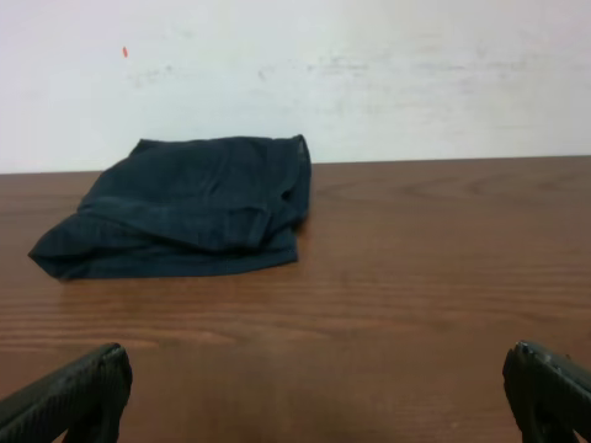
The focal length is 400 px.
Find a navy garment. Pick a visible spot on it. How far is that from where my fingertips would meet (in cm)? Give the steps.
Where the fingertips would meet: pixel (315, 363), depth ≈ 9.5 cm
Navy garment: pixel (195, 209), depth ≈ 38.4 cm
Ahead = object depth − fingertip depth = 38.4 − 9.5 = 28.9 cm
Right of the fingertips ≈ -11.9 cm
Down from the fingertips ≈ -4.6 cm
Total distance = √(ahead² + right² + down²) = √(28.9² + (-11.9)² + (-4.6)²) = 31.6 cm
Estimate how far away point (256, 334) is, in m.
0.322
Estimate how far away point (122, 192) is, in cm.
44.1
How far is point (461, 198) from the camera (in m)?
0.517
